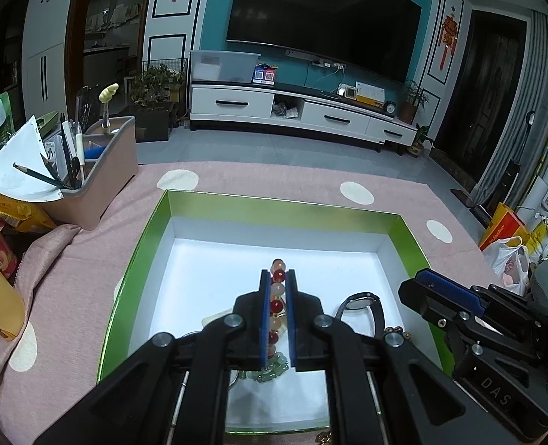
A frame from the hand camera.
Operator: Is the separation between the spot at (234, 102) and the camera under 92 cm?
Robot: no
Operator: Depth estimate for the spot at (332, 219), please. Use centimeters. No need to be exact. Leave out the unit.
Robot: 25
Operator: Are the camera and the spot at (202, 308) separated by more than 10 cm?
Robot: yes
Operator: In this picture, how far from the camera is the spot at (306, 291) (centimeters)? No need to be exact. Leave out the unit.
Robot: 24
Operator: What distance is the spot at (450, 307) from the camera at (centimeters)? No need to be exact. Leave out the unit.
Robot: 10
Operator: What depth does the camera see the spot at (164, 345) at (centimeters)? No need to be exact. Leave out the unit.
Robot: 6
